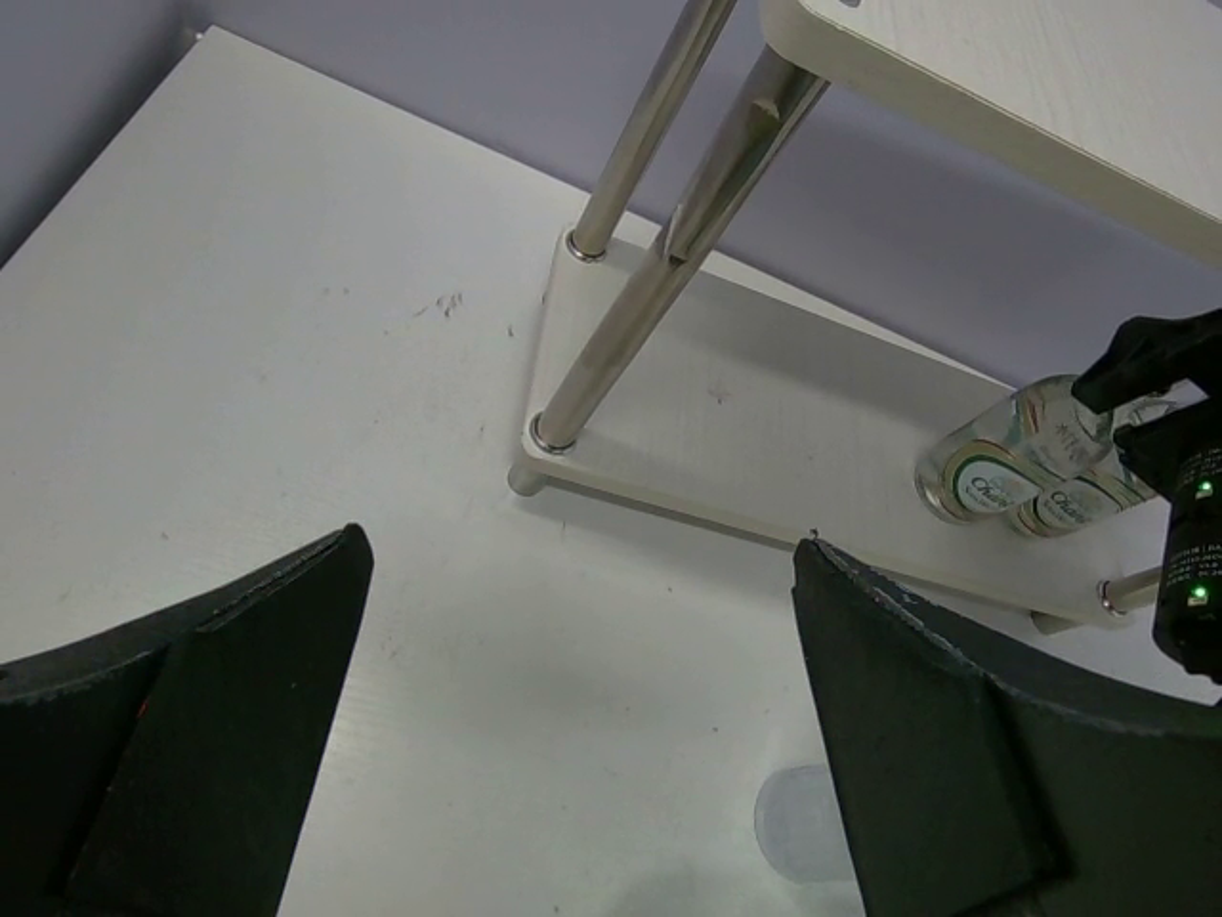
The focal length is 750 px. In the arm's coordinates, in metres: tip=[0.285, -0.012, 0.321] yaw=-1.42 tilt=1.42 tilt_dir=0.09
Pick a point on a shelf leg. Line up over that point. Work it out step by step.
Shelf leg: pixel (778, 94)
Going straight down, the gripper lands at: (378, 765)
Gap right in the picture ≈ 0.059 m
Gap up in the picture ≈ 0.170 m
Picture right, in the arm's axes = (cos(yaw), sin(yaw)) = (cos(-1.42), sin(-1.42)) = (0.150, -0.989)
Picture up, in the arm's axes = (-sin(yaw), cos(yaw)) = (0.989, 0.150)
Move = gap right · picture right + gap up · picture up = 0.059 · (0.150, -0.989) + 0.170 · (0.989, 0.150) = (0.177, -0.033) m
New position = tip + move = (0.285, -0.012) + (0.177, -0.033) = (0.462, -0.045) m
Length of the move = √(0.177² + (-0.033)²) = 0.180 m
Lined up before moving (within 0.02 m)? 0.180 ≥ 0.02, so no
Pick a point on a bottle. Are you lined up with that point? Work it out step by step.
Bottle: pixel (1041, 438)
Going straight down, the gripper lands at: (378, 765)
Gap right in the picture ≈ 0.347 m
Gap up in the picture ≈ 0.190 m
Picture right, in the arm's axes = (cos(yaw), sin(yaw)) = (cos(-1.42), sin(-1.42)) = (0.150, -0.989)
Picture up, in the arm's axes = (-sin(yaw), cos(yaw)) = (0.989, 0.150)
Move = gap right · picture right + gap up · picture up = 0.347 · (0.150, -0.989) + 0.190 · (0.989, 0.150) = (0.240, -0.315) m
New position = tip + move = (0.285, -0.012) + (0.240, -0.315) = (0.525, -0.327) m
Length of the move = √(0.240² + (-0.315)²) = 0.396 m
Lined up (within 0.02 m)? 0.396 ≥ 0.02, so no
